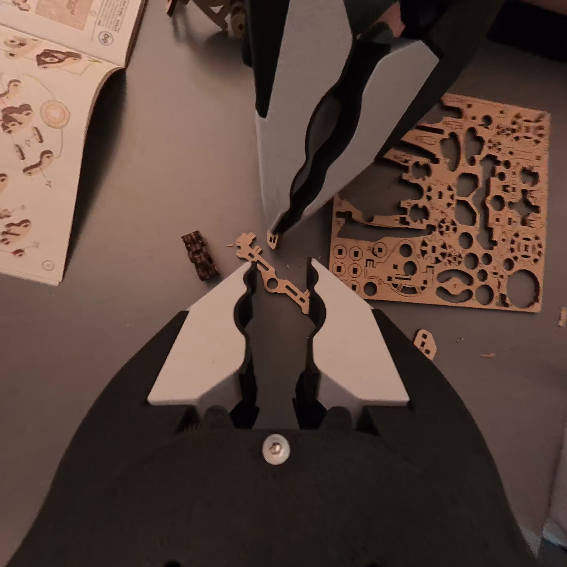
1. From where this photo was taken, how far away is point [438, 188], in metres? Just the number.
0.182
2. Who's farther from the camera here, point [543, 424] or point [111, 29]?
point [543, 424]
3. please estimate depth for point [286, 313]
(in metres) Just the number.
0.169
4. I'd like the distance from the camera to point [44, 489]. (in metres) Just the number.
0.146
5. At what distance from the camera does point [294, 300] appear, in metres? Just the number.
0.170
